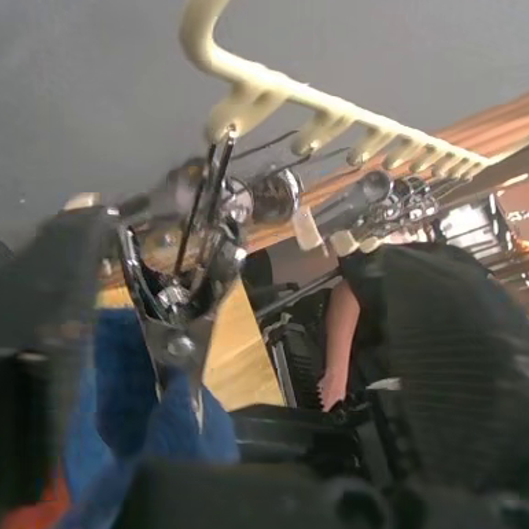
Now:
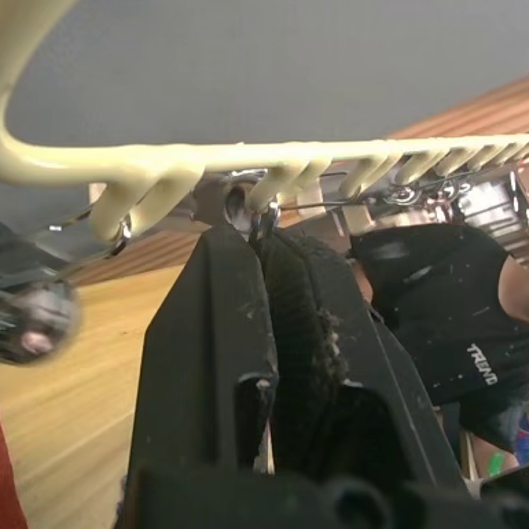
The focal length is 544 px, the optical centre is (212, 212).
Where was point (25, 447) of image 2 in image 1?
hidden
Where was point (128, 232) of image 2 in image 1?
moved
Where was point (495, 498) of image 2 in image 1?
on the gripper
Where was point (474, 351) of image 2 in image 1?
hidden
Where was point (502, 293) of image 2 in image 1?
hidden
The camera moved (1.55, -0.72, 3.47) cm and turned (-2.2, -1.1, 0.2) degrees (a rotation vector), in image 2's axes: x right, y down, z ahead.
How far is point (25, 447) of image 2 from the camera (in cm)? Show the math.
Same point in image 1: hidden, so can't triangulate
Depth ~ 35.9 cm
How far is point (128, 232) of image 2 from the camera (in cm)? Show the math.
Same point in image 1: it moved, so can't triangulate
Depth ~ 8.8 cm
